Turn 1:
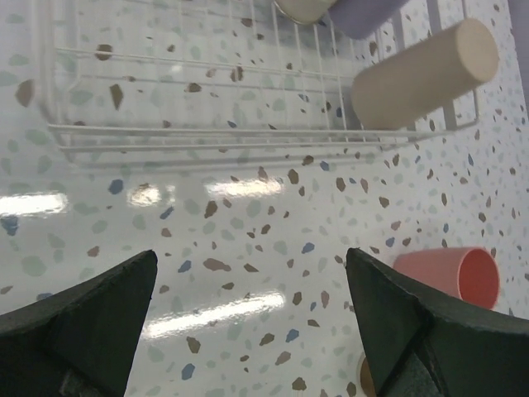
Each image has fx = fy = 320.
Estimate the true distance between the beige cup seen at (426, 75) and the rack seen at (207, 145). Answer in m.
0.231 m
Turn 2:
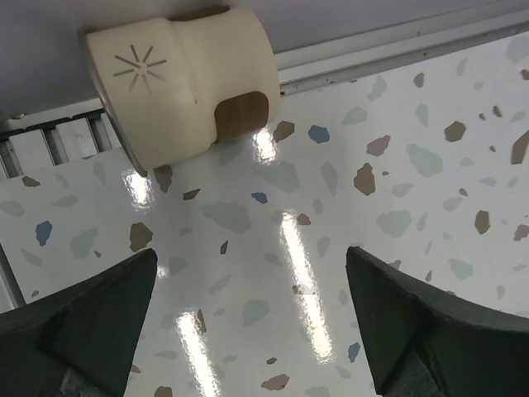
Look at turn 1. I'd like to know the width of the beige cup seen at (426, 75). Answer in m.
0.069 m
